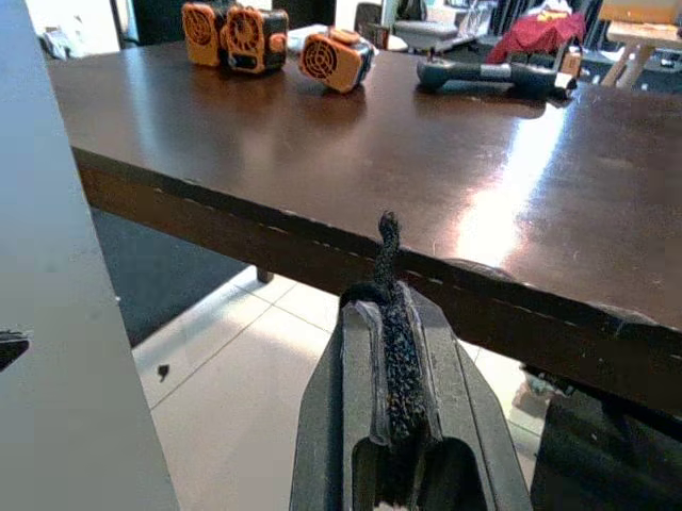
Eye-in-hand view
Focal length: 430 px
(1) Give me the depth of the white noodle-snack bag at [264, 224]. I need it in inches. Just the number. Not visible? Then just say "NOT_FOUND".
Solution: NOT_FOUND
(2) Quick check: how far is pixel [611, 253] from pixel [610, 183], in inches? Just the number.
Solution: 5.0
